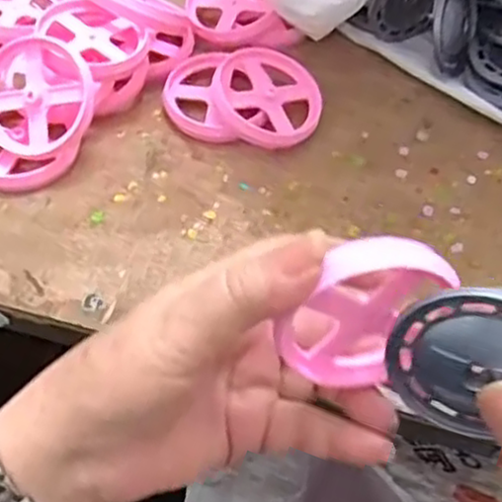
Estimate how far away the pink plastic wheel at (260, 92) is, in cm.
40.5
